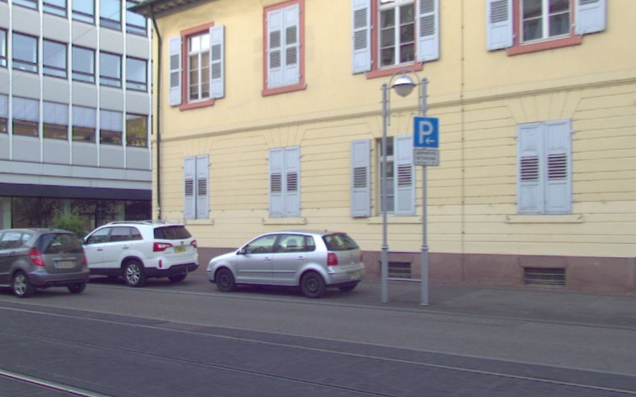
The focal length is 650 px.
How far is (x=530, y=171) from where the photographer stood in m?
15.7

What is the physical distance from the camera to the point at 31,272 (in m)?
13.7

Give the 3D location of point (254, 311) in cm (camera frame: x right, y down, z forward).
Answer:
(-120, 208, 1216)

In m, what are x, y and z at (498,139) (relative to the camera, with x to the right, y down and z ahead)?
(4.10, -1.33, 16.08)

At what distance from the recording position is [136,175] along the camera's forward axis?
3664 centimetres

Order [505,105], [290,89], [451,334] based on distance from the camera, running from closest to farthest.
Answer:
[451,334] → [505,105] → [290,89]

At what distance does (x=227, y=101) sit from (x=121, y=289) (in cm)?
696

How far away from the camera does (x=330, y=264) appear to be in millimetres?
13854

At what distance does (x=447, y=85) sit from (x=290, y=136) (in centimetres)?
467

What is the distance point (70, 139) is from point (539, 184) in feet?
83.8

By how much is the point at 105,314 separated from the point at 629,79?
11.5 meters

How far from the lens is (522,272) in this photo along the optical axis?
15686mm

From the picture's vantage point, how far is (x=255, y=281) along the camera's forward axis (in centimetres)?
1487

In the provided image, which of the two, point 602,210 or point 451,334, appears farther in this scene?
point 602,210

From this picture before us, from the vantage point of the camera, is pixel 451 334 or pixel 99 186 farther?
pixel 99 186

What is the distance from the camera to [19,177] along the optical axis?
31.0 m

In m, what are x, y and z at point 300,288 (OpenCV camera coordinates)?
(-0.40, 1.91, 14.28)

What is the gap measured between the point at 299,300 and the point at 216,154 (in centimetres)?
791

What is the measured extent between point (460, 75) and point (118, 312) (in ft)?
32.5

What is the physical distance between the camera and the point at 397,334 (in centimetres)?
971

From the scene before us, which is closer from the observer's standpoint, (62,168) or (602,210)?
(602,210)

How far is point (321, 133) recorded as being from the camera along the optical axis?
1862 centimetres

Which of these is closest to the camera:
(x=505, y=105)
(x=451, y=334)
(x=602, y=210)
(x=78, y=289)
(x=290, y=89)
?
(x=451, y=334)
